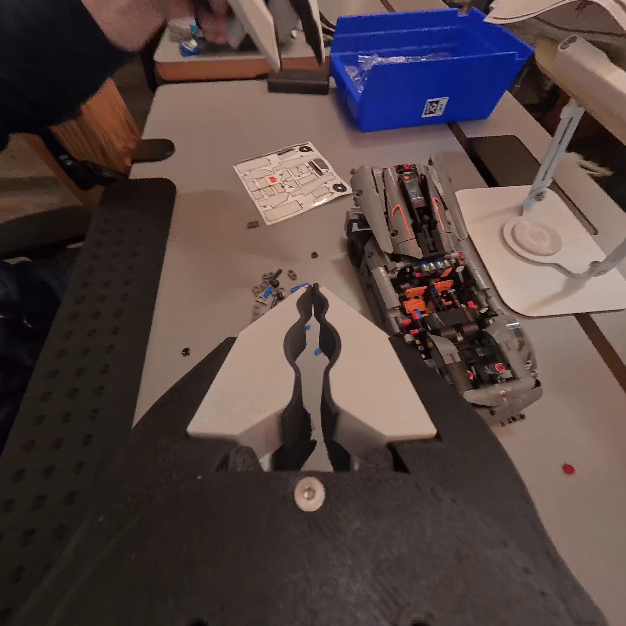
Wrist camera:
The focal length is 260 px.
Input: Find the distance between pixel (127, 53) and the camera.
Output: 28.2 centimetres
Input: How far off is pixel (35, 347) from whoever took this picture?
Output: 28.7 centimetres
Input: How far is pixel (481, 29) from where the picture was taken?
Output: 50.7 centimetres
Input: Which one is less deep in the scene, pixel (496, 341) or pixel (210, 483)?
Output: Pixel (210, 483)
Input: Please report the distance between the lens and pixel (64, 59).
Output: 27.0 centimetres
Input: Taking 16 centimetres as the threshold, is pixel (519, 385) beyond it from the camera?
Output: Yes
